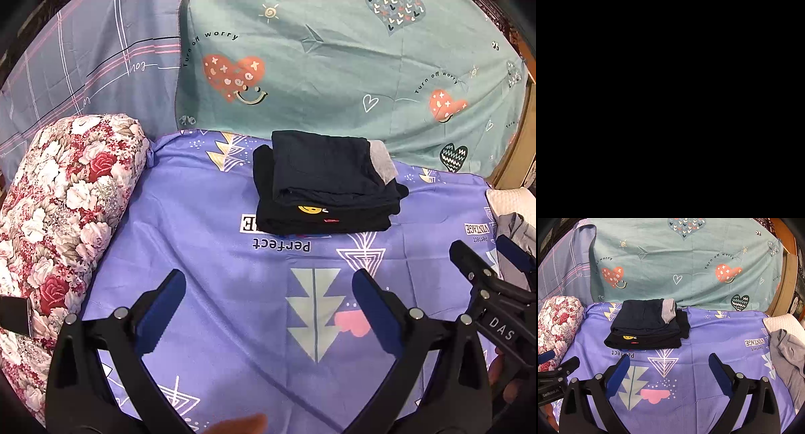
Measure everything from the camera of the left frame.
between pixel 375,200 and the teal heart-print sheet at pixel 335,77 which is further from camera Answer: The teal heart-print sheet at pixel 335,77 sits farther back.
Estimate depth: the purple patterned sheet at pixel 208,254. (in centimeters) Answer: Its depth is about 35.3 cm.
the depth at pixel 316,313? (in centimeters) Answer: Pixel 316,313 sits about 29.7 cm away.
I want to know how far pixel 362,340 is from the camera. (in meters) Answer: Maybe 0.260 m.
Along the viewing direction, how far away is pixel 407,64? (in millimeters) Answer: 317 mm.
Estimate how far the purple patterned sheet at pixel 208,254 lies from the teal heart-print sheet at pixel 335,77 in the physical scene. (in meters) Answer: Around 0.475 m, point to point.
